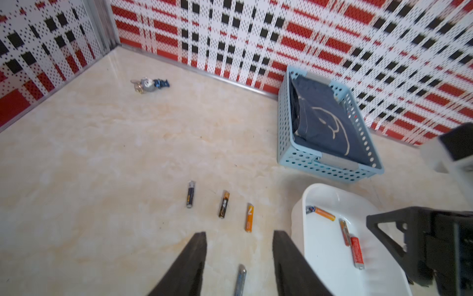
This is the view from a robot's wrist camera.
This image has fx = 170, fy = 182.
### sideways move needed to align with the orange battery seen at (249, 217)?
0.019 metres right

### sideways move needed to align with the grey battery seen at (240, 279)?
0.002 metres right

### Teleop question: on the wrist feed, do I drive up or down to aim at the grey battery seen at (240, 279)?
Down

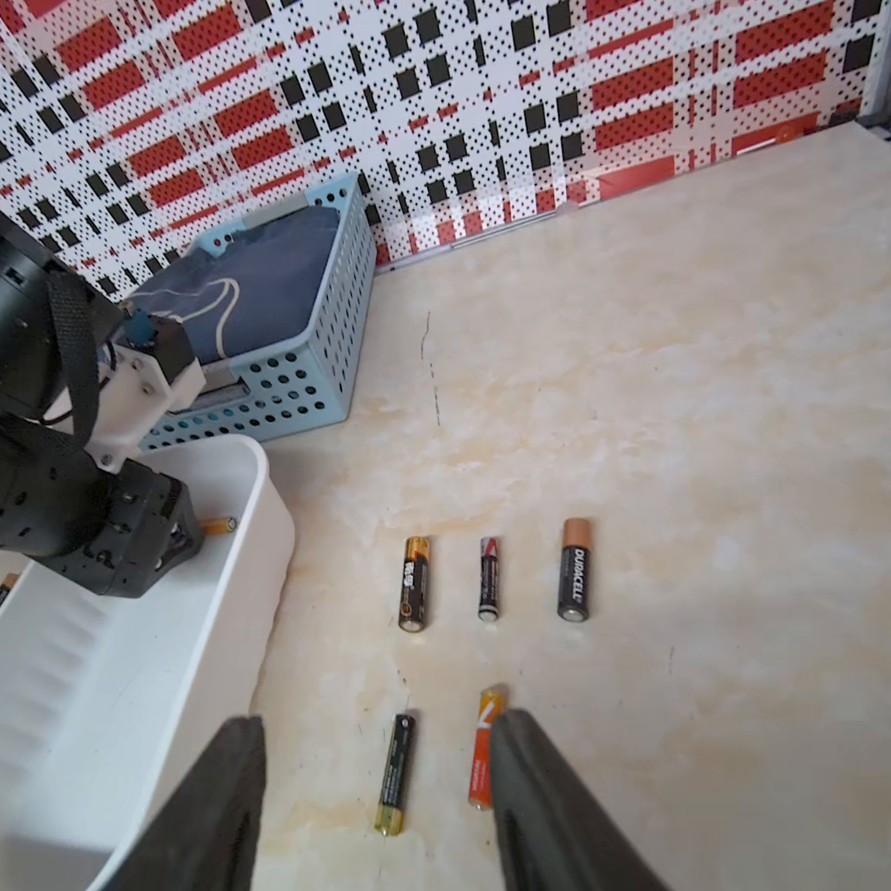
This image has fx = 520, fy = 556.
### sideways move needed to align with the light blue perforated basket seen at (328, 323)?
0.036 metres left

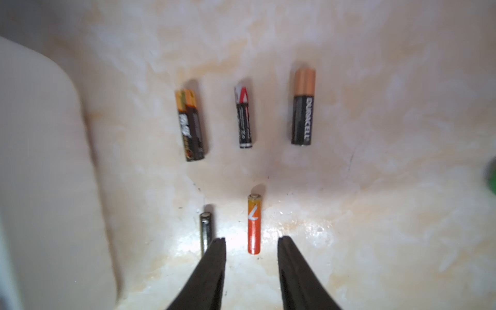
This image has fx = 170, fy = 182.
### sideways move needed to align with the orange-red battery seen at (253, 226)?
0.002 metres right

